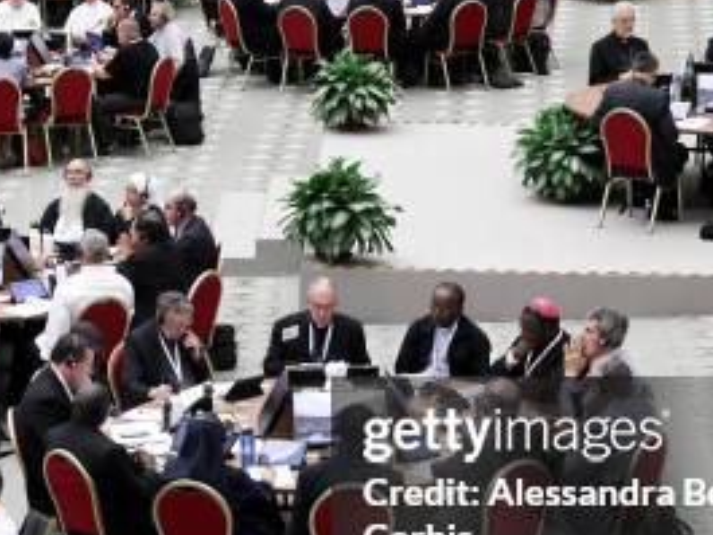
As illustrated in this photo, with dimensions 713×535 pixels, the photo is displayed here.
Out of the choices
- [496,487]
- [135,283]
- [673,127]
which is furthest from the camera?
[673,127]

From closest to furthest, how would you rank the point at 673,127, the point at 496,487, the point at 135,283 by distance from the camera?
the point at 496,487, the point at 135,283, the point at 673,127

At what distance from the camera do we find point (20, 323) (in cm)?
1657

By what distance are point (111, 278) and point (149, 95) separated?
275 inches

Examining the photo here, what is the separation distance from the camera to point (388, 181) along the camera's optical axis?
69.5 feet

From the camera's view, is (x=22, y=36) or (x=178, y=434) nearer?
(x=178, y=434)

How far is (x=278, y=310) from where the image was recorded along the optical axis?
61.9 feet

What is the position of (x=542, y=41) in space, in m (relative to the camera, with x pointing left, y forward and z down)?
(-1.63, 26.08, -1.99)

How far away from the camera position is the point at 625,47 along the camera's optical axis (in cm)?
2246

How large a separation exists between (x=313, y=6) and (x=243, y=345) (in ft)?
24.5

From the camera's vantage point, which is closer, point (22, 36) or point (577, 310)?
point (577, 310)

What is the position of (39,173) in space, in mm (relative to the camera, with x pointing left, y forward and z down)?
(2443, 22607, -726)

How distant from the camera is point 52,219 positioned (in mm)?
18003

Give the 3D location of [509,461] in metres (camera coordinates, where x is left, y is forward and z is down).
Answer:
(-0.71, 13.69, 0.90)

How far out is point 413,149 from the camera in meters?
22.4

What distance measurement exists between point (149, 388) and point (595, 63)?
26.9 feet

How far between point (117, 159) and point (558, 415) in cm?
953

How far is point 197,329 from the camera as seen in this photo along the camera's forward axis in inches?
649

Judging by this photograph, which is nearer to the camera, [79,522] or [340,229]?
[79,522]

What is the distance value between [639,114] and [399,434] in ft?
20.4

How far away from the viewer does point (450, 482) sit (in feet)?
44.4

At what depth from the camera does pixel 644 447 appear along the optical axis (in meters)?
14.4

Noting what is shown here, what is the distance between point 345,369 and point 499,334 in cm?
378
